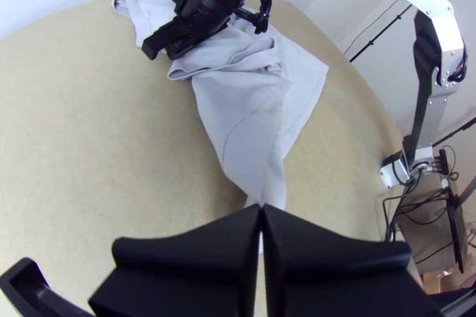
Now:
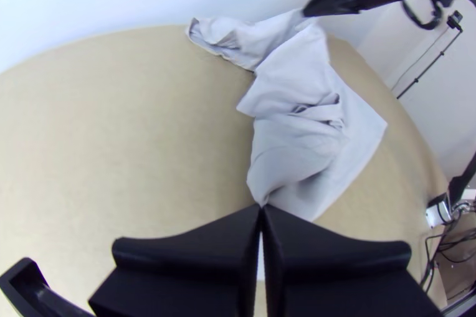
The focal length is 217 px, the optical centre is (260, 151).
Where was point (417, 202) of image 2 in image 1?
[369, 160]
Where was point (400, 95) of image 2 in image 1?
[354, 58]
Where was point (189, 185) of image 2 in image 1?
[101, 154]
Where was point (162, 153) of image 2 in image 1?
[78, 125]
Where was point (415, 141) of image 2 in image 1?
[366, 99]
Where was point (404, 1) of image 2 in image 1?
out of view
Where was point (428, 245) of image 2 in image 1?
[386, 206]
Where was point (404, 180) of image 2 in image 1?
[351, 137]
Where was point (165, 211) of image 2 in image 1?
[80, 183]
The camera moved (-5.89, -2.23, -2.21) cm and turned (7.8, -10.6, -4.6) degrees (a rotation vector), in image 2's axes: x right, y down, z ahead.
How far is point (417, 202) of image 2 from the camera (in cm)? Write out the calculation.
Same point in image 1: (369, 160)
Lens distortion: too large to triangulate
Depth by eye ≈ 42.3 cm
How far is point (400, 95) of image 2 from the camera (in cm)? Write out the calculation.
Same point in image 1: (354, 58)
Lens distortion: too large to triangulate
Depth by eye ≈ 141.6 cm
